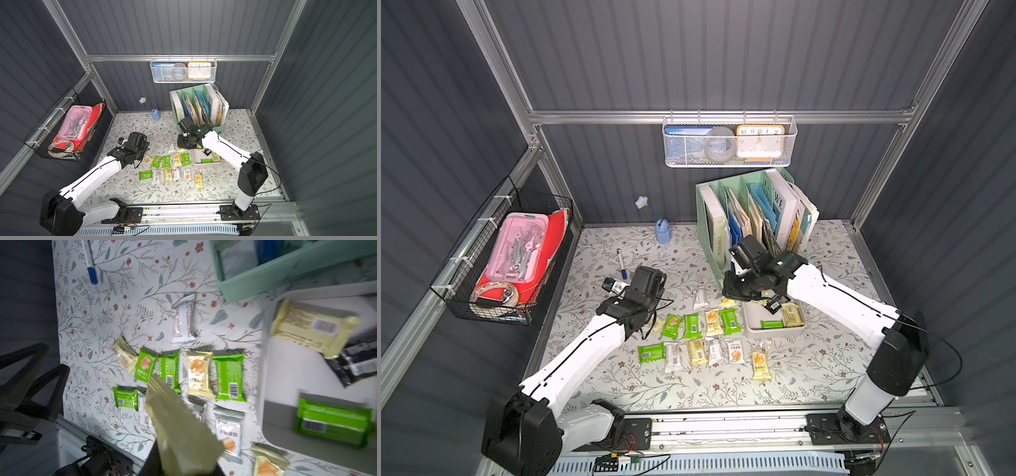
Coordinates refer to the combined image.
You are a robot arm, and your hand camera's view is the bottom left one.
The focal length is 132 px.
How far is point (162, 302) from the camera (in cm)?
29.2
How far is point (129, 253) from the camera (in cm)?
31.5
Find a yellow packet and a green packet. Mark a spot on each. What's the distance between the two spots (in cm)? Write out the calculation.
Yellow packet: pixel (312, 327), depth: about 17.5 cm
Green packet: pixel (332, 424), depth: about 17.6 cm
Offset across the image: about 12.3 cm
Depth offset = 17.6 - 17.5 = 0.1 cm
Distance = sqrt(offset across the image^2 + depth offset^2) = sqrt(12.3^2 + 0.1^2) = 12.3 cm
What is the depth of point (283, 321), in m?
0.188
